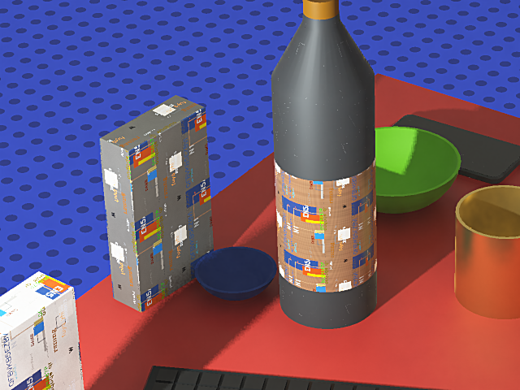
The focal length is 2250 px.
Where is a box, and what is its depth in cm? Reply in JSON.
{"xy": [157, 201], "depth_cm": 198.6}
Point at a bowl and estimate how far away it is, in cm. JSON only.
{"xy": [236, 272], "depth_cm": 206.6}
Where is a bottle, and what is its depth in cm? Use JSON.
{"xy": [325, 173], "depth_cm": 190.7}
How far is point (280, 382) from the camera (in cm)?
190.3
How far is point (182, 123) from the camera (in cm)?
197.6
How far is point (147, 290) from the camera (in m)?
2.02
